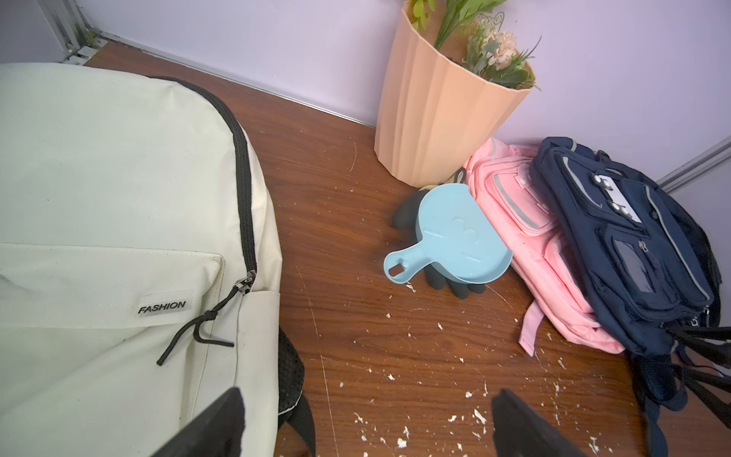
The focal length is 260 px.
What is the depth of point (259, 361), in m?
0.198
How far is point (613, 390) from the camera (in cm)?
37.3
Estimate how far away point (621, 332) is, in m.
0.342
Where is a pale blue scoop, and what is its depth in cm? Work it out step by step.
Pixel: (460, 243)
Edge pixels: (447, 184), (448, 278)
Span in the image = √((448 − 447)² + (278 − 184)²) = 94 px
True span ≈ 13.6 cm
Distance from the camera = focal length × true span / span in the image = 260 × 13.6 / 94 = 37.6 cm
